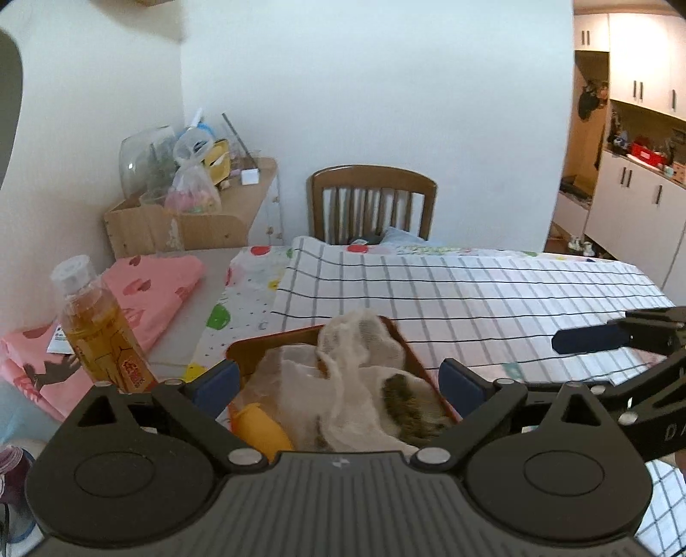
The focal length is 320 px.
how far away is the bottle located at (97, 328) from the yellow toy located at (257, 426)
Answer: Roughly 0.170 m.
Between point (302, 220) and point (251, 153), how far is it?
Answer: Roughly 0.346 m.
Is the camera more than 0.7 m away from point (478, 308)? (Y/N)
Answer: N.
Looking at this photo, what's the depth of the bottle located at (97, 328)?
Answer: Roughly 0.225 m.
